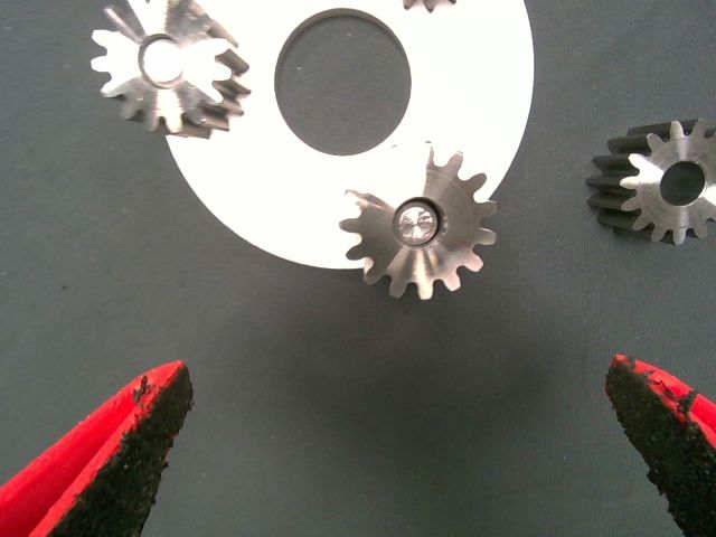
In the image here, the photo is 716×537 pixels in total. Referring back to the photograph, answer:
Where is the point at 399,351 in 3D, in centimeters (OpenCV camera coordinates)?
(1.6, 4.0, 19.3)

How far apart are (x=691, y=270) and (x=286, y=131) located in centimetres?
17.8

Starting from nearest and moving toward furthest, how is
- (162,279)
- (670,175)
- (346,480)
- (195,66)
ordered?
1. (195,66)
2. (670,175)
3. (162,279)
4. (346,480)

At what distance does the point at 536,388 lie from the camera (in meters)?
0.195

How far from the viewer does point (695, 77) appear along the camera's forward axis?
0.165 m

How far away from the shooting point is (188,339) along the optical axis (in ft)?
0.636

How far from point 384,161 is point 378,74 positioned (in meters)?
0.036

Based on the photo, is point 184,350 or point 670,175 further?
point 184,350

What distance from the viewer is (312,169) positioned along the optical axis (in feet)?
0.554

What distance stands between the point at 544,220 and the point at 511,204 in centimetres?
1.6

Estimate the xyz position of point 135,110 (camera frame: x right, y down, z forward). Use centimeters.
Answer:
(-7.4, -4.9, 13.8)

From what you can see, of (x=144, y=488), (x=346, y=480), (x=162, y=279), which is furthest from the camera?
(x=346, y=480)

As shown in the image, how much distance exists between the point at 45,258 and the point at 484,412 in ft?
0.687

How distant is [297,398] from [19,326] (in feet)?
0.431

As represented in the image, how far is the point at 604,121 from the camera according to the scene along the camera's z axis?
169 mm

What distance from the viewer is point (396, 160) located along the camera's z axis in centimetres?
14.5

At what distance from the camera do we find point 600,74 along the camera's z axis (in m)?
0.165

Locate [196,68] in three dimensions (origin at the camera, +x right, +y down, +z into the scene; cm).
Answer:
(-5.4, -6.2, 13.6)

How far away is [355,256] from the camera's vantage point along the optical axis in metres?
0.142

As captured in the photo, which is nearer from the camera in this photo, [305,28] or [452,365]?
[305,28]

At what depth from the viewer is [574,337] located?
0.189m

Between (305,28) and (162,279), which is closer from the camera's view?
(305,28)

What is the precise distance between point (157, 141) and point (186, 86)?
48mm
